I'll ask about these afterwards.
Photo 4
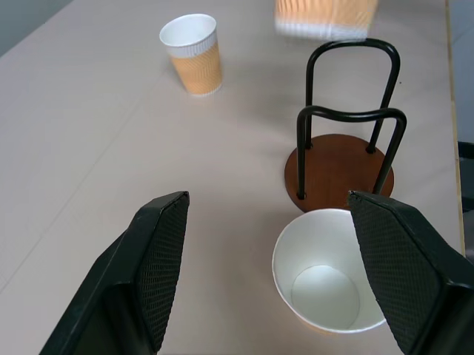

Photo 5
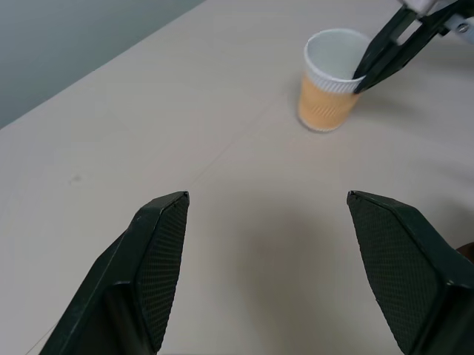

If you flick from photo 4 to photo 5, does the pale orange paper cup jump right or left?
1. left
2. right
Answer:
2
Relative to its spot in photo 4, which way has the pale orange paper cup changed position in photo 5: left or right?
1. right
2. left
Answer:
1
